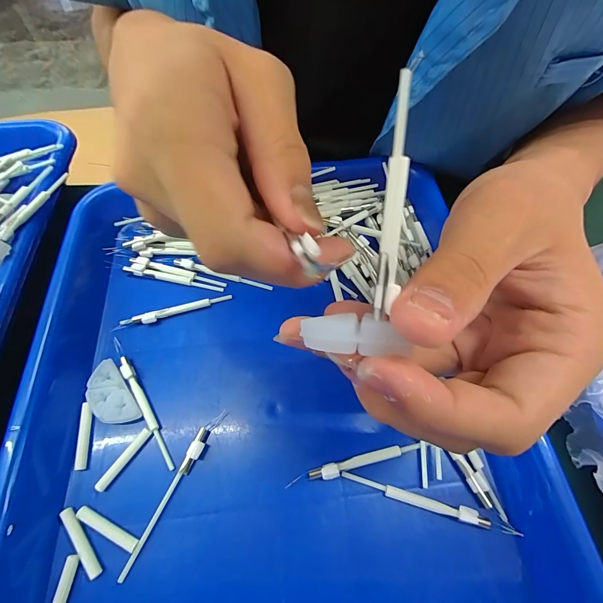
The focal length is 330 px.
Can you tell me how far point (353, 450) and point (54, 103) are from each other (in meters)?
1.951

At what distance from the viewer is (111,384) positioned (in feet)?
0.599

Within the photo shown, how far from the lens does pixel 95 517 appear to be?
0.518ft

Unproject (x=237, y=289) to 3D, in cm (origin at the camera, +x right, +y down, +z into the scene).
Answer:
(-4.2, -0.8, 21.6)

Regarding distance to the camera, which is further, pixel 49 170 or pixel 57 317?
pixel 49 170

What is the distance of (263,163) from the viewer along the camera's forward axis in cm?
10.7

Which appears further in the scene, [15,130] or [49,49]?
[49,49]

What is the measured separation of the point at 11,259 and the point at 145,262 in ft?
0.235

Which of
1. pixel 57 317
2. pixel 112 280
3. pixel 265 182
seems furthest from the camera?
pixel 112 280

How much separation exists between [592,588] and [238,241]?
184mm

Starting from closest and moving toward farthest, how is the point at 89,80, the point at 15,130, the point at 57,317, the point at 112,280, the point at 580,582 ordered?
the point at 580,582, the point at 57,317, the point at 112,280, the point at 15,130, the point at 89,80

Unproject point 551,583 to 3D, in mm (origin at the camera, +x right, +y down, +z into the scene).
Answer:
(104, 117, 136)

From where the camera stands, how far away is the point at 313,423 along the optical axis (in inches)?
7.00

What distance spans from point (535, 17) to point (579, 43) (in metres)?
0.026

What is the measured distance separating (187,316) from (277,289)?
6.0 centimetres

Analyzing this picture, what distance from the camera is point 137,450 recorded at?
17.3 centimetres

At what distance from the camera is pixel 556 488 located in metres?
0.141

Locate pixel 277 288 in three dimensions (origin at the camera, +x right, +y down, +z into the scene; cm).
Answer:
(-1.5, -0.8, 21.4)

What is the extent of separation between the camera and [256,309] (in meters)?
0.211

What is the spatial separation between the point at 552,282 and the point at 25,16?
285.8cm

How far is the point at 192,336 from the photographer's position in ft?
0.676

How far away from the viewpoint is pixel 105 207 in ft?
0.762

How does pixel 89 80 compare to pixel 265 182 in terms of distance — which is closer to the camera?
pixel 265 182
